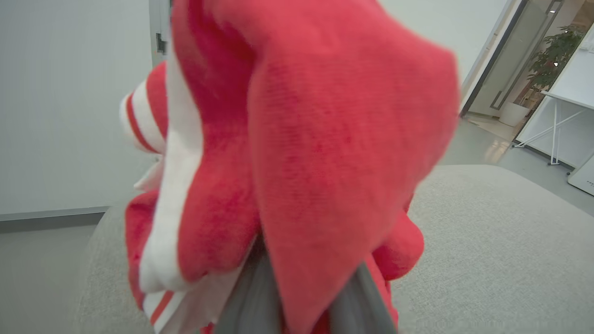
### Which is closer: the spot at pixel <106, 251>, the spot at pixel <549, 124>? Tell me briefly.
the spot at pixel <106, 251>

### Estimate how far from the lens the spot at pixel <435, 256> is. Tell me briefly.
About 27.6 cm.

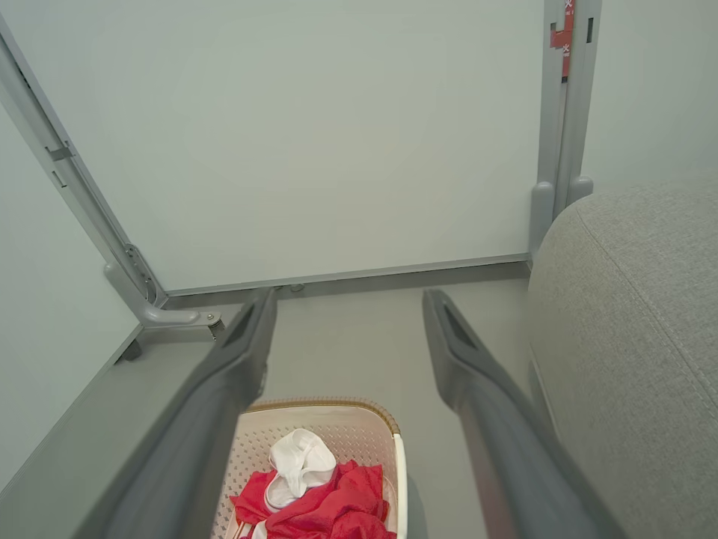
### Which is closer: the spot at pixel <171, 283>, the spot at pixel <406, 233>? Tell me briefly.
the spot at pixel <406, 233>

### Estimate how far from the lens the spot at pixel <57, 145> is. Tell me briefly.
About 72.9 cm.

